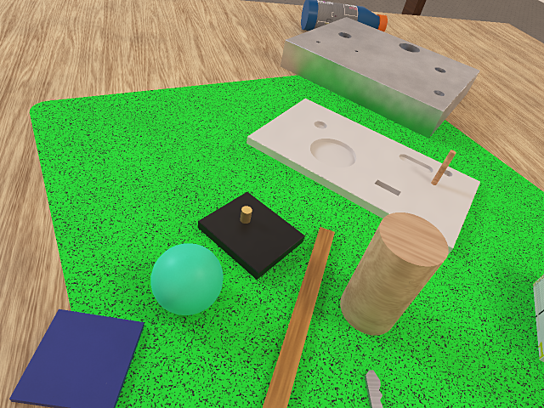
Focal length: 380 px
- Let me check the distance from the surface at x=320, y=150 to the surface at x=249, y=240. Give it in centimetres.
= 14.7
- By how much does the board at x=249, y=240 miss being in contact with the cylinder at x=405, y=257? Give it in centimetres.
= 4.8
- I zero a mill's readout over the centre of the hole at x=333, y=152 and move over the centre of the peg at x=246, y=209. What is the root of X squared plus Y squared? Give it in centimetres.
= 13.2
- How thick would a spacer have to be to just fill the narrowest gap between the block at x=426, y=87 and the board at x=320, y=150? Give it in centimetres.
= 5.2
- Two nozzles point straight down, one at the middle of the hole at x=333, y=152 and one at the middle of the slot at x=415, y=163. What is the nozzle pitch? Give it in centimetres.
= 8.7
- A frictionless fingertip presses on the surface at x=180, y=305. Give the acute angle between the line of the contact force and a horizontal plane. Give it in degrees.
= 10
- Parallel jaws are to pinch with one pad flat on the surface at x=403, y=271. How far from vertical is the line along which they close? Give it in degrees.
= 90
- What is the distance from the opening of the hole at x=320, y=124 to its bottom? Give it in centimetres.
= 0.4
